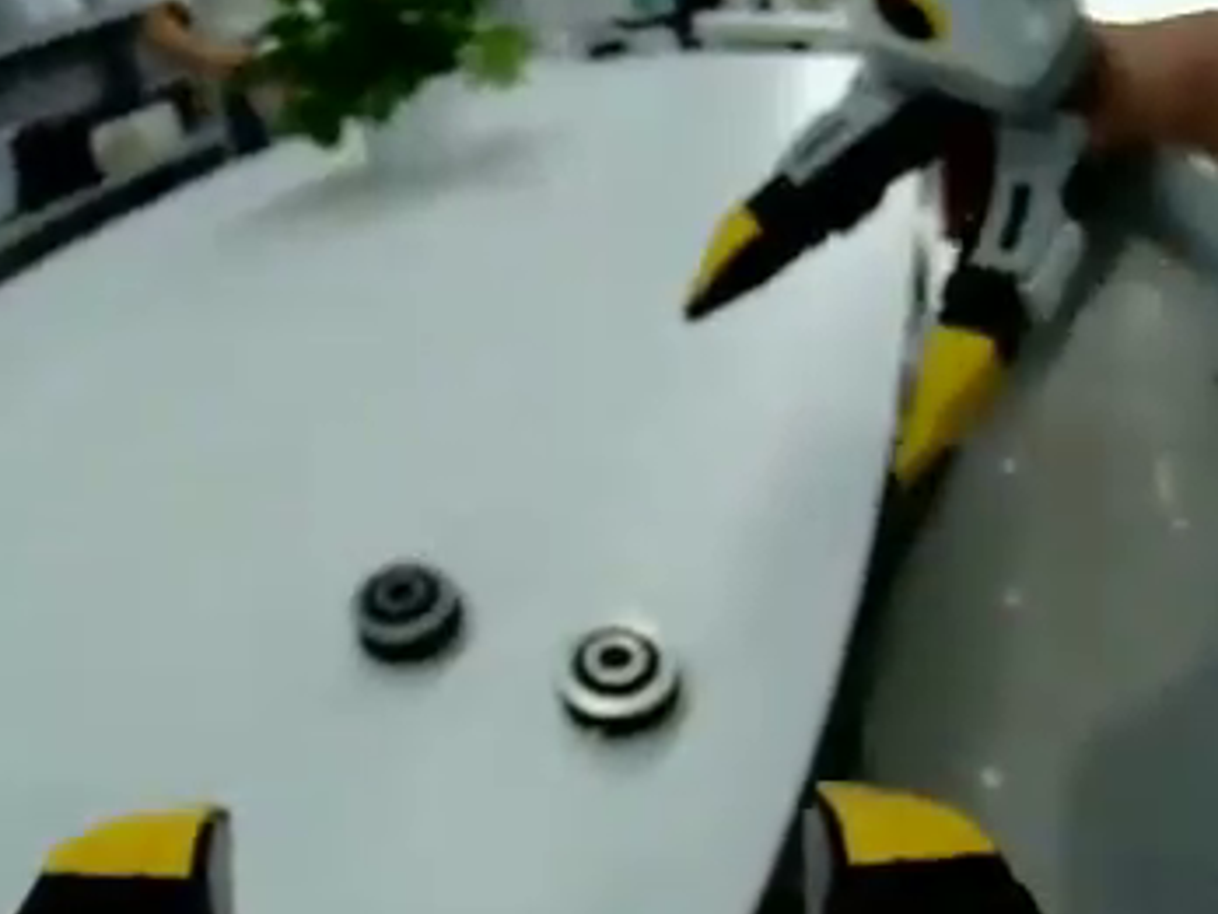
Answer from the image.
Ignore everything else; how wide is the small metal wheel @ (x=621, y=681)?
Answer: 4 cm.
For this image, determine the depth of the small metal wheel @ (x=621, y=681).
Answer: 24 cm.
